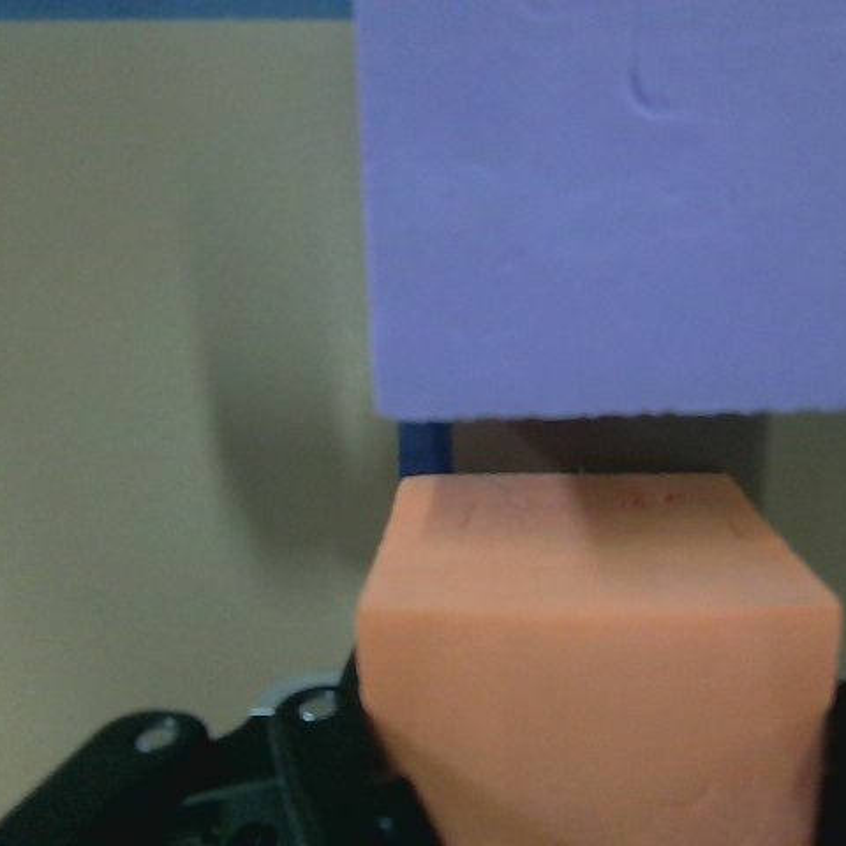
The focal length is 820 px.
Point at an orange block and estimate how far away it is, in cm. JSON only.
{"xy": [600, 653], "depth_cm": 10.5}
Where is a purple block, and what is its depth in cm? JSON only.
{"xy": [642, 201], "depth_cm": 8.9}
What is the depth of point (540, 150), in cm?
8.8
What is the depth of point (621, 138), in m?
0.087
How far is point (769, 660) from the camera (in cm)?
10.6
